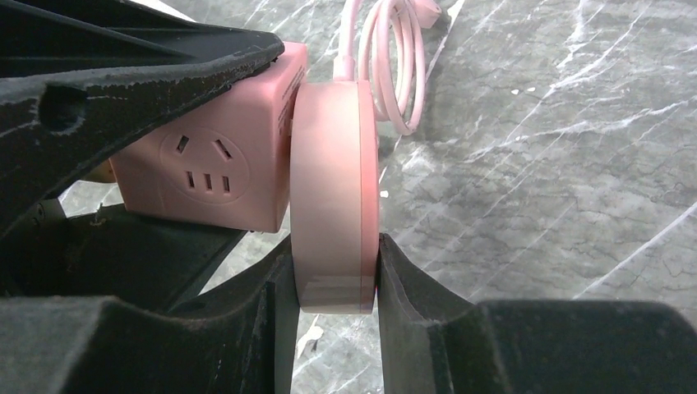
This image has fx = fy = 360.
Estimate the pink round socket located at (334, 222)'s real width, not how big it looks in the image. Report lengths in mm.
Around 28 mm across.
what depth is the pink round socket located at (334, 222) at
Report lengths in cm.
11.2 cm or so.
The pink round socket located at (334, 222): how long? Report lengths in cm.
Roughly 8.3 cm at its longest.
